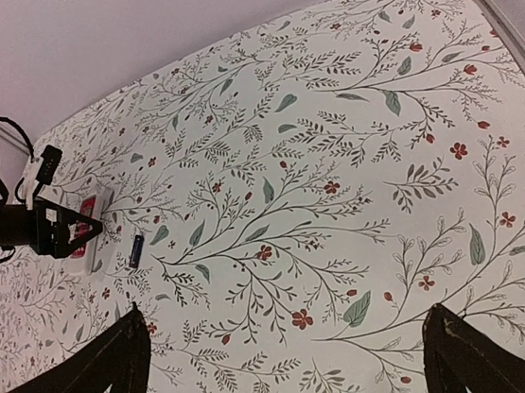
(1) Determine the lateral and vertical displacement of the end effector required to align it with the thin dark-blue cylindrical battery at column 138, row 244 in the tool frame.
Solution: 18.1 cm to the left and 16.3 cm down
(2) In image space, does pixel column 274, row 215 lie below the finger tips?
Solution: No
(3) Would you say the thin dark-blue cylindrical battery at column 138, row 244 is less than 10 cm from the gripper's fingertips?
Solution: No
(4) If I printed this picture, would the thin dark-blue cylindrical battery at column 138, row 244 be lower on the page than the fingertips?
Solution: No
